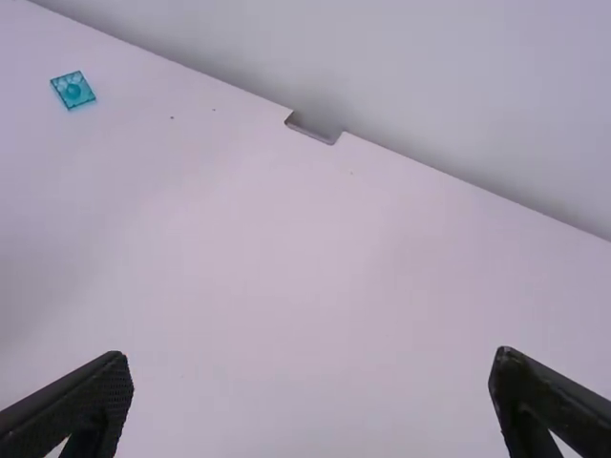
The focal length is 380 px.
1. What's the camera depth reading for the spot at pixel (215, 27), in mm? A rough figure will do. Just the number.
446
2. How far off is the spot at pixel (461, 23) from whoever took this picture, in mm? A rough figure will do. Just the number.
328
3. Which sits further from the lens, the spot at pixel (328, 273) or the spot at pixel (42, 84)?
spot at pixel (42, 84)
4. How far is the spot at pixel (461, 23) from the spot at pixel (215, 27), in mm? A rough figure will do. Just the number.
281
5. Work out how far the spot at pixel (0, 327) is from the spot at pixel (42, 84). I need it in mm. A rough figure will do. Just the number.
299
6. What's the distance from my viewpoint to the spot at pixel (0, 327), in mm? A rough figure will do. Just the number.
273
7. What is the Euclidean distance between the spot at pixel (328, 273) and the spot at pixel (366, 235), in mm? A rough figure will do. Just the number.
57
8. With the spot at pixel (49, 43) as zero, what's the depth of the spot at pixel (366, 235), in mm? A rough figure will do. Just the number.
-118
